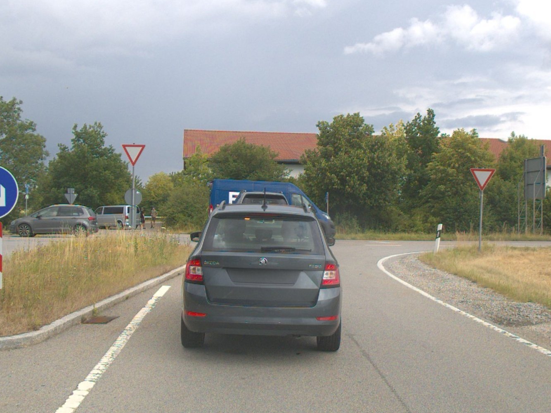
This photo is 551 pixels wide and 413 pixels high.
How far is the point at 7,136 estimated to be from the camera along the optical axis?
1790 inches

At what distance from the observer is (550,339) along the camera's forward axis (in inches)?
323

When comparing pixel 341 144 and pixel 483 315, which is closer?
pixel 483 315

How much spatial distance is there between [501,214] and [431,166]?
581cm

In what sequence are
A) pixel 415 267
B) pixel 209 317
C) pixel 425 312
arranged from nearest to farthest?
pixel 209 317, pixel 425 312, pixel 415 267

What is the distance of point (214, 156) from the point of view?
53740mm

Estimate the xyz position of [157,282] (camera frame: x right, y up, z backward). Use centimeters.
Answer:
(-206, -125, -1157)

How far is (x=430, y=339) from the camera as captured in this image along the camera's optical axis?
775 centimetres

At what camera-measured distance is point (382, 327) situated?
838cm

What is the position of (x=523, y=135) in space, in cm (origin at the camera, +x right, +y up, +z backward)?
(2008, 545, -5433)

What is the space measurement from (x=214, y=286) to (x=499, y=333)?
13.1 ft

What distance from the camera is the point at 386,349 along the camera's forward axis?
706 cm

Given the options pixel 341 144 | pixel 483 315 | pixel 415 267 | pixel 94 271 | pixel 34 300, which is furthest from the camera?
pixel 341 144

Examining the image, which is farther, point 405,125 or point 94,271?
point 405,125

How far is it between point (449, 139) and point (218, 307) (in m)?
45.3

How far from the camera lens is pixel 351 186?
4523 cm

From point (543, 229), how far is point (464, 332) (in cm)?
4314

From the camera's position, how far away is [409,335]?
792cm

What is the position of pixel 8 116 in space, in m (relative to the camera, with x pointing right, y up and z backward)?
(-18.34, 5.85, -45.28)

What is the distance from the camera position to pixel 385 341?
7.49 meters

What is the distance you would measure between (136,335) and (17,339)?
1287 millimetres

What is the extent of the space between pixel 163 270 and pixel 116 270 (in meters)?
0.96

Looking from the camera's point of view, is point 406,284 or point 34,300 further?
point 406,284
